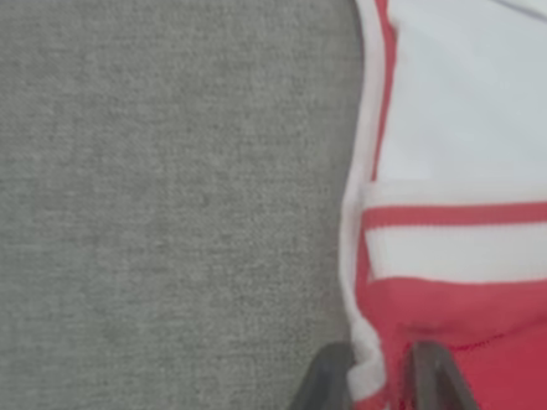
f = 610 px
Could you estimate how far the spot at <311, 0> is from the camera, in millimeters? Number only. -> 151
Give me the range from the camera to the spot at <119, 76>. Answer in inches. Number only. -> 5.7
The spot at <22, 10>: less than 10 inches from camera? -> Yep.
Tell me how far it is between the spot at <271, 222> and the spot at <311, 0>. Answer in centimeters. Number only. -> 5.7
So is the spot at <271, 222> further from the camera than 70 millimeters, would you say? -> Yep.
